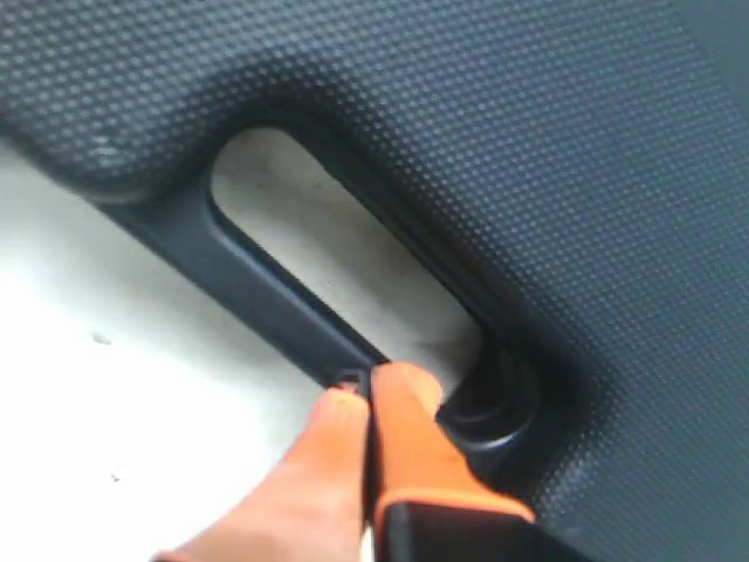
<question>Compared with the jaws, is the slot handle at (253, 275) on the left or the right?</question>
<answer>Left.</answer>
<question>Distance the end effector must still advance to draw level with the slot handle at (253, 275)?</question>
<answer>0.5 cm.</answer>
